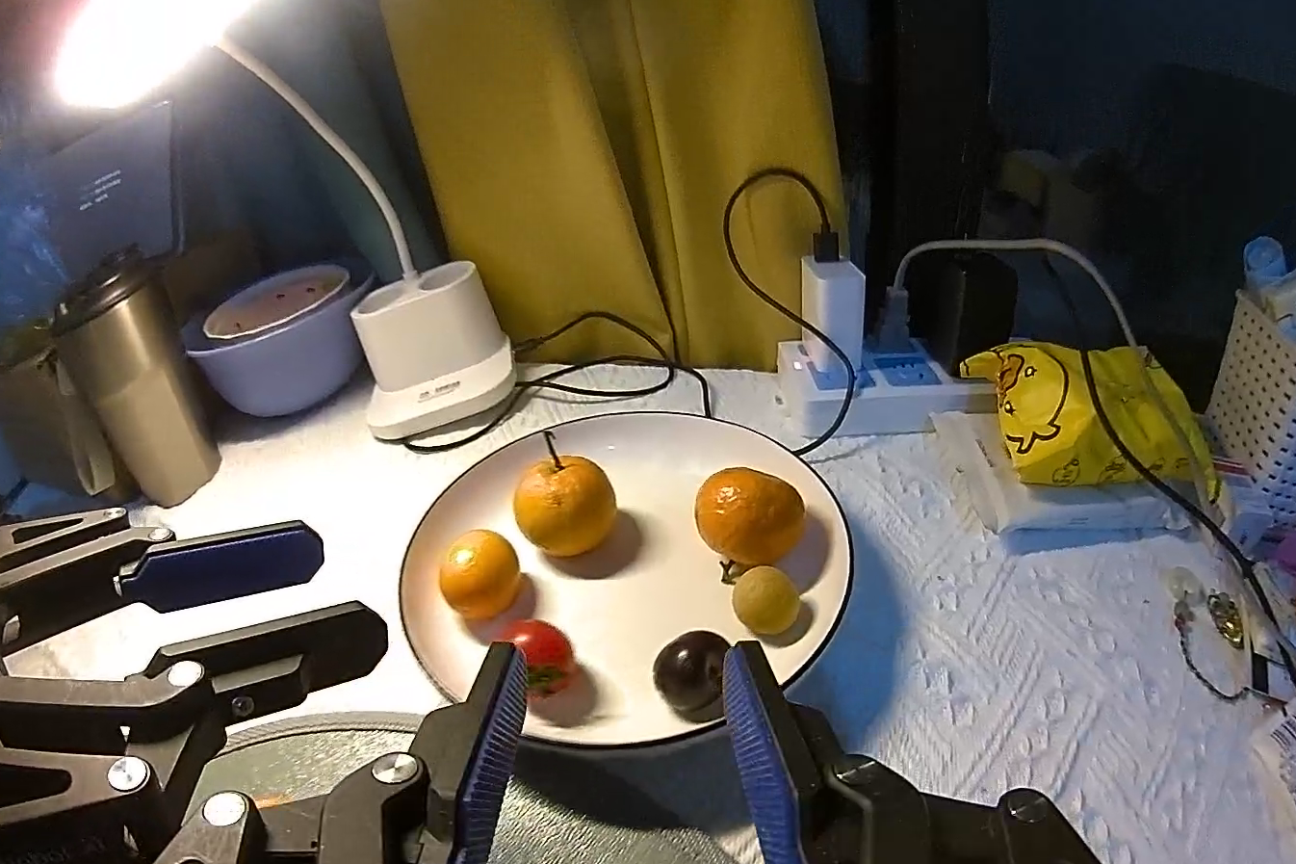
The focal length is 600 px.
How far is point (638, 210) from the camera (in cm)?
32.4
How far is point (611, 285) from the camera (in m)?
0.364
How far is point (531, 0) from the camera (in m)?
0.218
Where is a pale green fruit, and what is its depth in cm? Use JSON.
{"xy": [765, 599], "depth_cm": 20.2}
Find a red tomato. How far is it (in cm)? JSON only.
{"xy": [541, 657], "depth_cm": 18.9}
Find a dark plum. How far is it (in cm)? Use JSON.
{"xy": [692, 660], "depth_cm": 18.2}
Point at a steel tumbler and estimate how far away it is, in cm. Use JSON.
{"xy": [126, 373], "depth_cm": 25.7}
